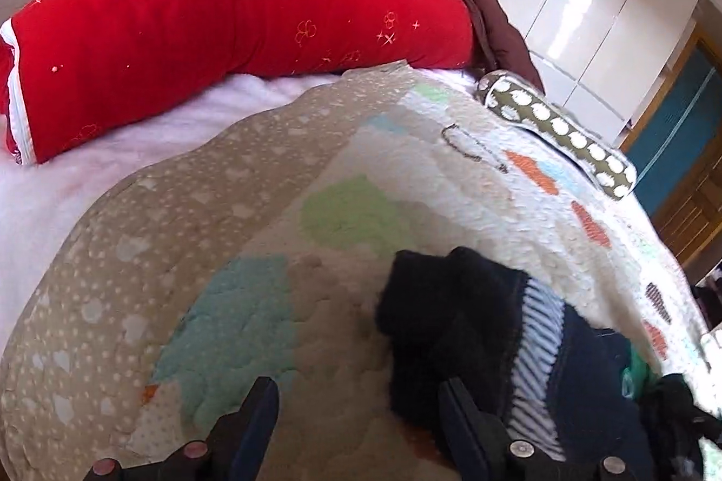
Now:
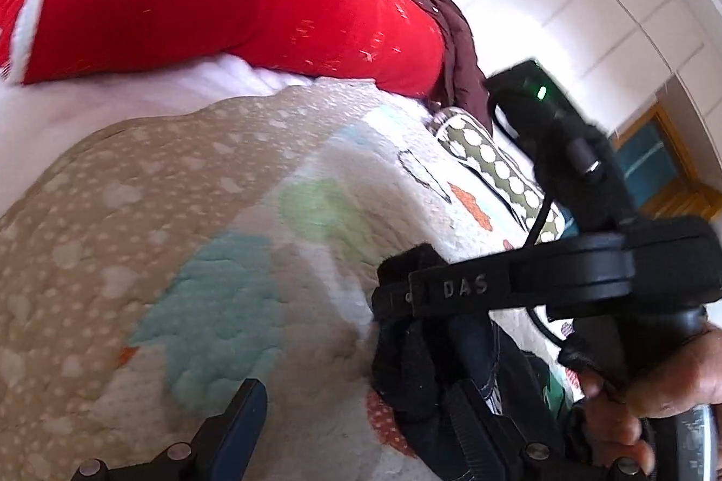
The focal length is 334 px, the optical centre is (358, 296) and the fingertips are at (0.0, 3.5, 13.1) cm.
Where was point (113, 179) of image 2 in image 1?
[123, 234]
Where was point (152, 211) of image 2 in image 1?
[161, 256]
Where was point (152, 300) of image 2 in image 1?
[167, 340]
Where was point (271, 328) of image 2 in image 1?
[286, 351]
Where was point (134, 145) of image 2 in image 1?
[141, 196]
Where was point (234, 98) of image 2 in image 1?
[248, 117]
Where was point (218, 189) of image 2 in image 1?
[229, 218]
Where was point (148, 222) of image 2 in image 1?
[158, 268]
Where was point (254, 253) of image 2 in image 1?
[268, 275]
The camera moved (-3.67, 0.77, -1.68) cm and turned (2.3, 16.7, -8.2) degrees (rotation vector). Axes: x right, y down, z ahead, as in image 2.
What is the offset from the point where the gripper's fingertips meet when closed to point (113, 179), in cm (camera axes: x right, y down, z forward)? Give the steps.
In image 1: (123, 234)
Lens distortion: noticeable, but triangulation still works here
Without the rotation = (123, 234) rotated by (-2.3, -16.7, 8.2) degrees = (-46, 180)
Disparity in x = -46 - 113 = -159 px
Pixels from centre = -46 - 358 = -404 px
Depth = (focal length * move right - pixels from centre * move ahead) / disparity = (334 * (-3.67) - (-404) * (-1.68)) / (-159) = (-1225.78 - 678.72) / (-159) = -1904.5 / (-159) = 12.0 cm
Right of the camera ≈ -11.7 cm
Down from the camera ≈ -5.6 cm
Offset = (right, down, depth) - fingertips = (-11.7, -5.6, 12.0) - (0.0, 3.5, 13.1) = (-11.7, -9.1, -1.1) cm
Is that point where the fingertips would close? no
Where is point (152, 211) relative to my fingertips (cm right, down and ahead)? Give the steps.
In image 1: (161, 256)
Lens distortion: noticeable, but triangulation still works here
Without the rotation = (161, 256) rotated by (-2.3, -16.7, 8.2) degrees = (9, 218)
Disparity in x = 9 - 152 = -143 px
Pixels from centre = 9 - 358 = -349 px
Depth = (focal length * move right - pixels from centre * move ahead) / disparity = (334 * (-3.67) - (-349) * (-1.68)) / (-143) = (-1225.78 - 586.32) / (-143) = -1812.1 / (-143) = 12.7 cm
Right of the camera ≈ -9.4 cm
Down from the camera ≈ -3.9 cm
Offset = (right, down, depth) - fingertips = (-9.4, -3.9, 12.7) - (0.0, 3.5, 13.1) = (-9.4, -7.4, -0.4) cm
Is that point where the fingertips would close? no
